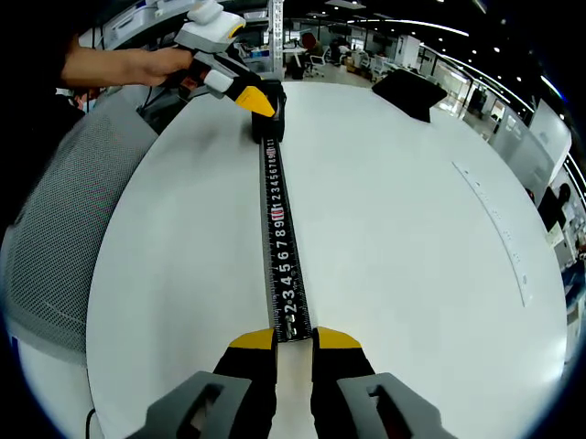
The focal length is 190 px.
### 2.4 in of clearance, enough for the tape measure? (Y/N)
Y

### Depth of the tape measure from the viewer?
4.5 in

